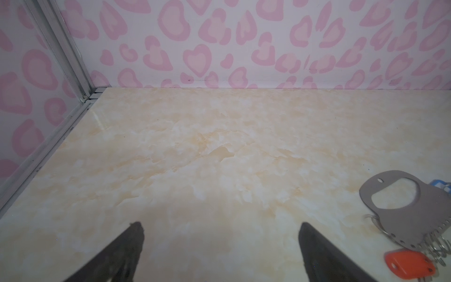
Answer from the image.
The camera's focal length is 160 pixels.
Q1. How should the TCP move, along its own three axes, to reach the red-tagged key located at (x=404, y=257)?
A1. 208 millimeters right; 99 millimeters down; 38 millimeters forward

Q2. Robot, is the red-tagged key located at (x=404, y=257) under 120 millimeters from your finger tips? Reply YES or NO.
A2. NO

